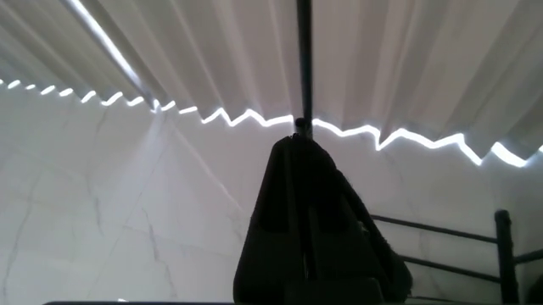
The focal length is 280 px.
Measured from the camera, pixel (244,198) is 1.29 metres away.
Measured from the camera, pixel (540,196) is 1.09 metres away.
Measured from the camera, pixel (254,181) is 1.32 metres away.
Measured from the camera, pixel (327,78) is 1.14 metres away.
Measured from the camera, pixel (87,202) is 1.43 metres away.
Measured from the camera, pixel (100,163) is 1.53 metres away.
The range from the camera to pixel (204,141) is 1.48 metres.
